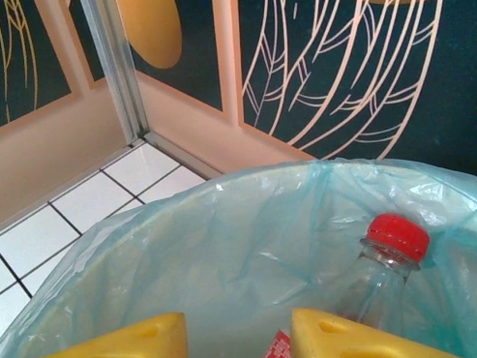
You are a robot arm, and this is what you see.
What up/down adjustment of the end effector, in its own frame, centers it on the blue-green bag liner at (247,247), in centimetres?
down by 5.7
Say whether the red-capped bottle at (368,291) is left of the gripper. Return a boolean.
False
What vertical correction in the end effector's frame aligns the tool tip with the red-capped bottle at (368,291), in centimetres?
down by 8.5
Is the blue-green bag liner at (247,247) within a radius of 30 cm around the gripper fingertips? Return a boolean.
True
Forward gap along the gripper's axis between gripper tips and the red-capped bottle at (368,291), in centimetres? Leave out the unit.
11.0
